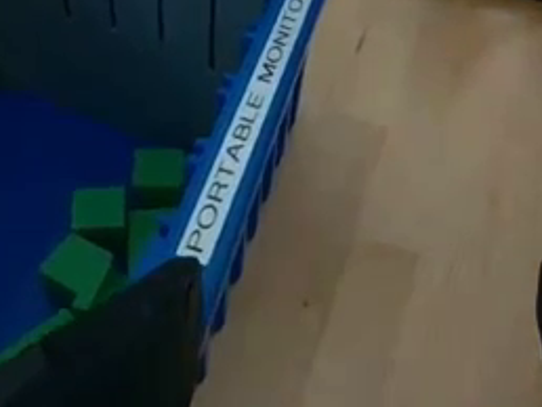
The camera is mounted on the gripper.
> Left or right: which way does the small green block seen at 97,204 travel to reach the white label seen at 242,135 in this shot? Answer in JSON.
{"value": "right"}
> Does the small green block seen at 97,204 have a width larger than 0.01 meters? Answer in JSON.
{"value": true}
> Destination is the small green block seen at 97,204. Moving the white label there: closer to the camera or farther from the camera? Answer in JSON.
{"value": "farther"}
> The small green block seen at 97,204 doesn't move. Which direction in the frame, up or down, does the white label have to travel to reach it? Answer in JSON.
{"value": "down"}
